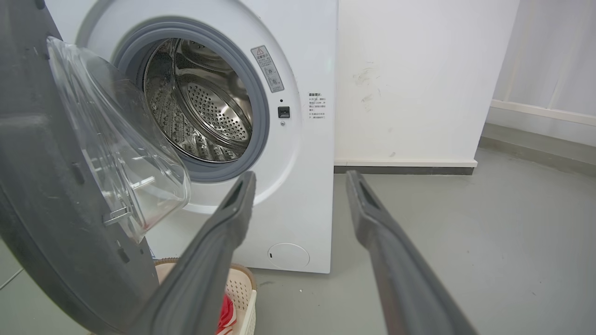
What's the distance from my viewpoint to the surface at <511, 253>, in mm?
Around 693 millimetres.

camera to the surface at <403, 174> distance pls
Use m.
Around 1.120 metres.

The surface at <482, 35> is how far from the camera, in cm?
Around 82.4 centimetres.

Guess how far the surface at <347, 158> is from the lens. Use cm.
Around 112.5 centimetres.

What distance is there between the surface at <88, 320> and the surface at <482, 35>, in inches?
Around 48.9 inches.

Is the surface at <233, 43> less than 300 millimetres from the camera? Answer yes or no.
No.

